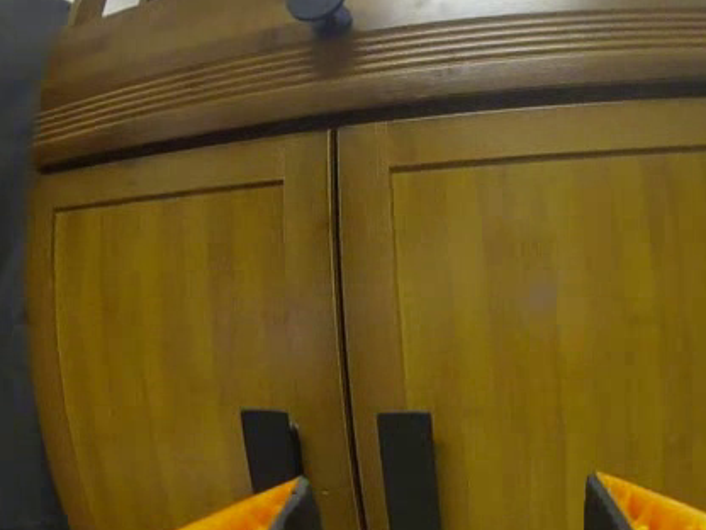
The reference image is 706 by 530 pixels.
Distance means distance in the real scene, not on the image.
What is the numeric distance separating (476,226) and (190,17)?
293 mm

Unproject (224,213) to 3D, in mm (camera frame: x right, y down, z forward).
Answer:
(-86, -38, 355)

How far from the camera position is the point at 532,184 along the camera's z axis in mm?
300

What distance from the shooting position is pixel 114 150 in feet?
1.26

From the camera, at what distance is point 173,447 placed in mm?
356

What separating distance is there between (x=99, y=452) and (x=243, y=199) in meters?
0.25

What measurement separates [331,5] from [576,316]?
0.26 meters

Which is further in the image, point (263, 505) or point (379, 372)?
point (379, 372)

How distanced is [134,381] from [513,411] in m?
0.26

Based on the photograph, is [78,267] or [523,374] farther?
[78,267]

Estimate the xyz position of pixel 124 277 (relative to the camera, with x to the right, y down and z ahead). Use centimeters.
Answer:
(-16.7, 1.2, 37.5)

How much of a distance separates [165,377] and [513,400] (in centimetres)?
23.1

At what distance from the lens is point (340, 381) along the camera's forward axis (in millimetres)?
323

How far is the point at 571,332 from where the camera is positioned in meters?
0.29

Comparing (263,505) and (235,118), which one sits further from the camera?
(235,118)

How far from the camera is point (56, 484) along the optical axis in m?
0.39

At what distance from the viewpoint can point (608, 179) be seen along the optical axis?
0.29m

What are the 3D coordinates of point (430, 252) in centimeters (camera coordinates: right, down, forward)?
(4.5, -0.8, 31.5)

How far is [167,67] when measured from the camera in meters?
0.38

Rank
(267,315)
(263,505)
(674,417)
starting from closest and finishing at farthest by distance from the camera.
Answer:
(263,505), (674,417), (267,315)

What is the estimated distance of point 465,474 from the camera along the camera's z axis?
301 mm

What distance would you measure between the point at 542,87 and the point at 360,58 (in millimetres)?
121

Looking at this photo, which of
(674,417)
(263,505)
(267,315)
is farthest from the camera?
(267,315)
